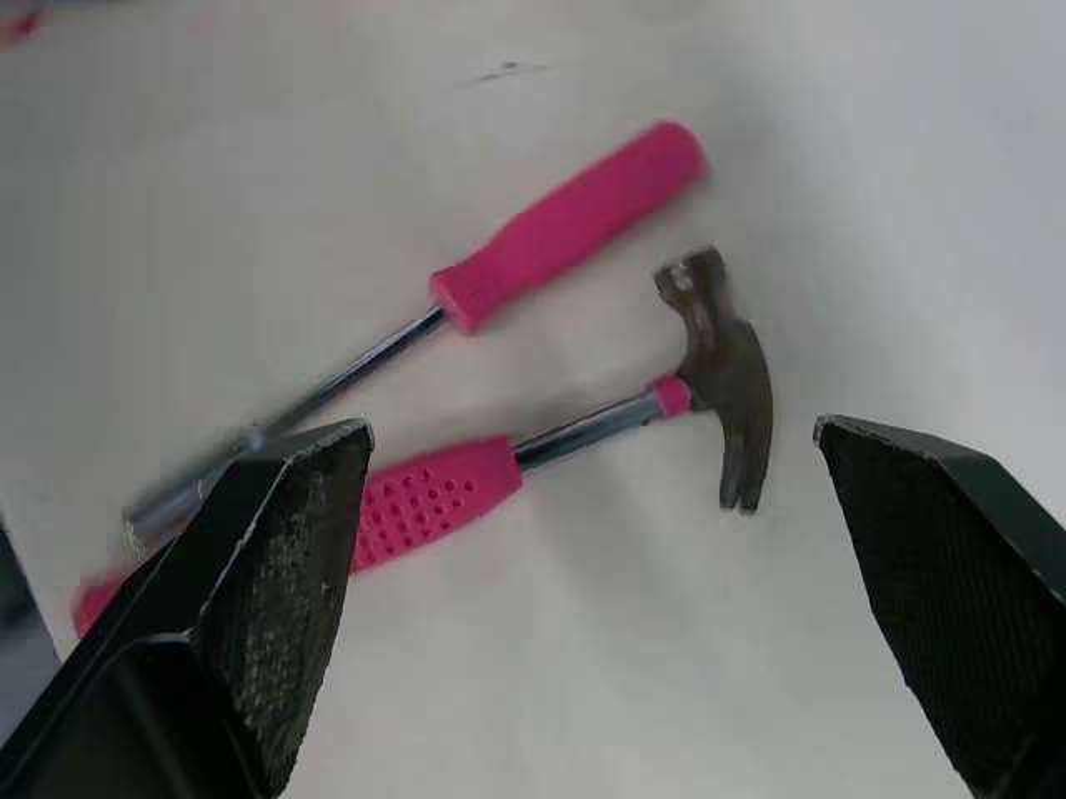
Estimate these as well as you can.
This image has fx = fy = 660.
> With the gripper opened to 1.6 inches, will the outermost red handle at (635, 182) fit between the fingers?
Yes.
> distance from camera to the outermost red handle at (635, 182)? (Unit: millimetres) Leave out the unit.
177
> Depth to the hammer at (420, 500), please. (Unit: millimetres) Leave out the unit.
156
